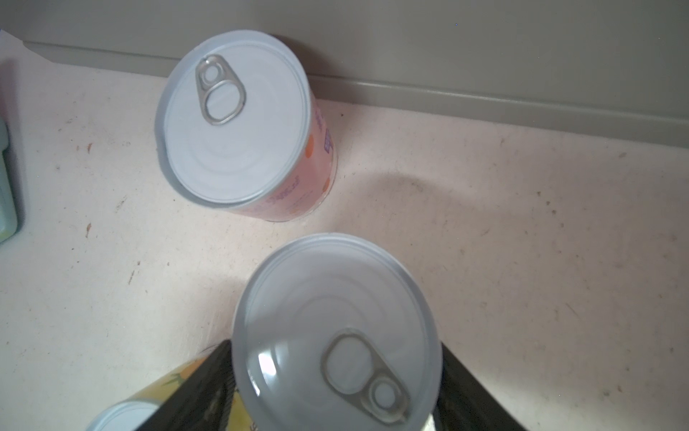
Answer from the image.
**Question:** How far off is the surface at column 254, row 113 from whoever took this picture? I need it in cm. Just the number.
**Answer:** 10.4

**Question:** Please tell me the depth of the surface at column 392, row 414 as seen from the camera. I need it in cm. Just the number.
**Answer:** 7.1

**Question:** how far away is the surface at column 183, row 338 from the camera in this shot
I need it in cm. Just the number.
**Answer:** 16.5

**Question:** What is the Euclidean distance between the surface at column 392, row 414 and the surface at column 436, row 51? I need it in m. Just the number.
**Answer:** 0.129

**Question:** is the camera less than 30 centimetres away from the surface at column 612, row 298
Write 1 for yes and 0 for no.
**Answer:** 1

